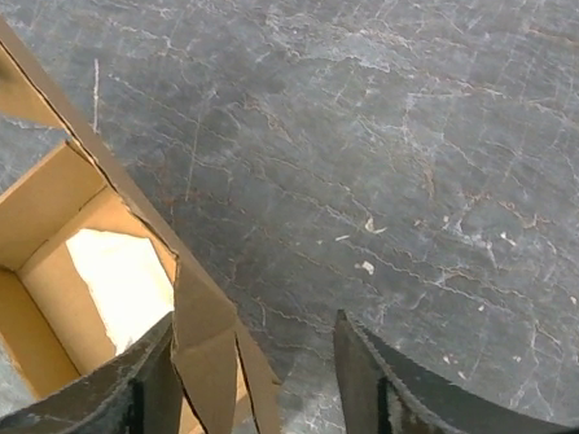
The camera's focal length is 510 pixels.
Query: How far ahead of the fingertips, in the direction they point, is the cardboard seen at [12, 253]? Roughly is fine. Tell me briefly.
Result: 13 centimeters along the approach axis.
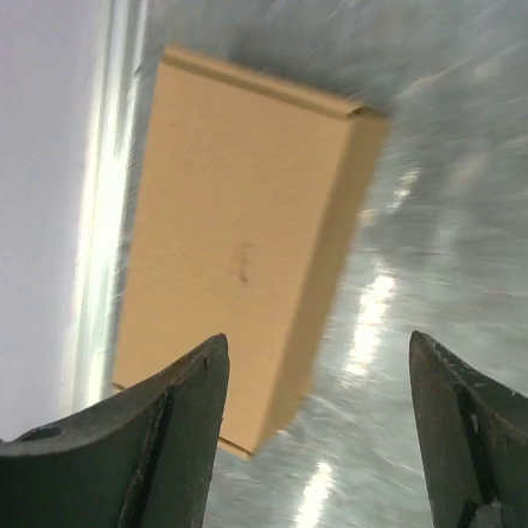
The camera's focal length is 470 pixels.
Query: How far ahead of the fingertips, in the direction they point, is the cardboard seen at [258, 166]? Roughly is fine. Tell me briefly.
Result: 8 centimeters along the approach axis.
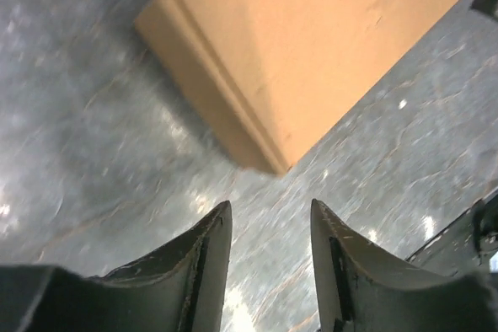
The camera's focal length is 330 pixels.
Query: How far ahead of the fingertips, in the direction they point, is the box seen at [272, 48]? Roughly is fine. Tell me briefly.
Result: 5 centimeters along the approach axis.
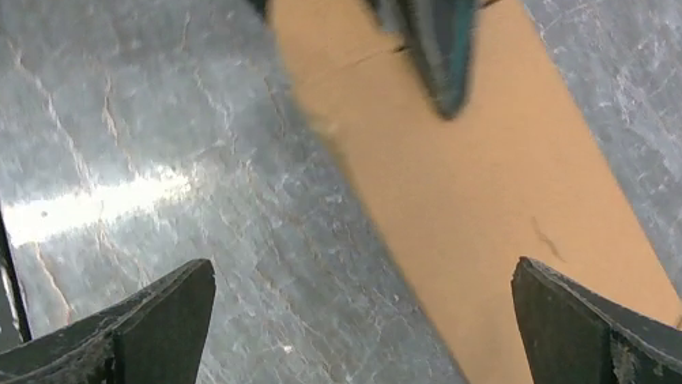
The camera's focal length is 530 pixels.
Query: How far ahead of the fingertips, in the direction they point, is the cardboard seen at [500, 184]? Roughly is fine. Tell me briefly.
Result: 6 centimeters along the approach axis.
